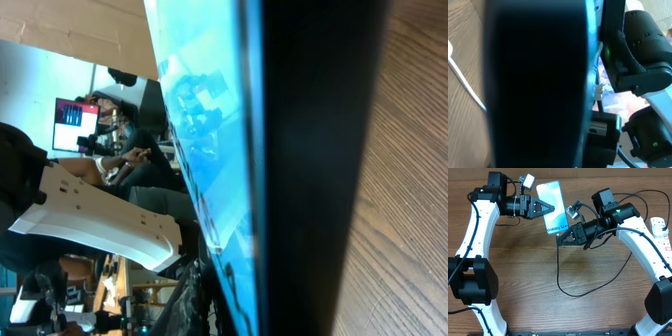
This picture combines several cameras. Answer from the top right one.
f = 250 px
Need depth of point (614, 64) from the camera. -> 24.4 cm.
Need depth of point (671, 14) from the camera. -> 98.9 cm.
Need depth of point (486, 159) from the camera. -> 62.6 cm.
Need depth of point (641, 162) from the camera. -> 46.1 cm.
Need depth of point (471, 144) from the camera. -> 58.0 cm.
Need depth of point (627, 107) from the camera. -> 112.9 cm.
